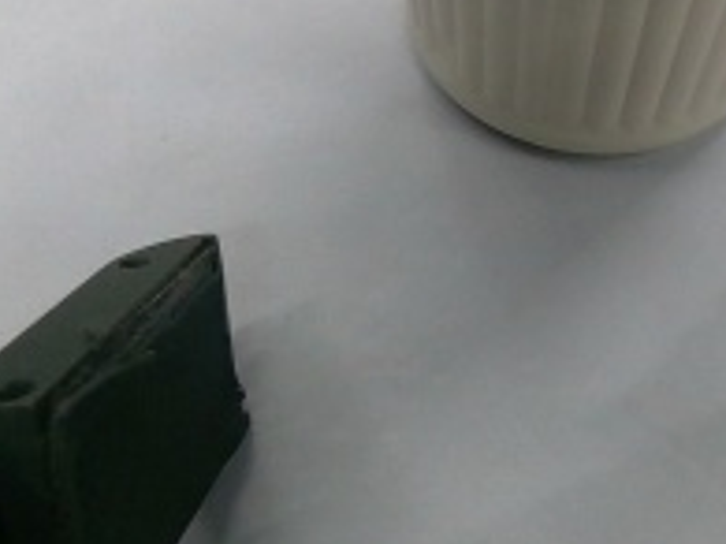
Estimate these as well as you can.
**How far from the camera would you say the point at <98, 16> is (centimeters)?**
about 13.9cm

**Could you figure out which of the point at <236, 378> and the point at <247, 206> is farther away?**
the point at <247, 206>

**the depth at the point at <214, 471> (centimeters)?**
about 9.4cm

**Estimate the camera's range to the point at <98, 154>. Measure in centimeters.**
about 12.7cm

**is the camera less than 20cm away from the point at <68, 437>**
yep

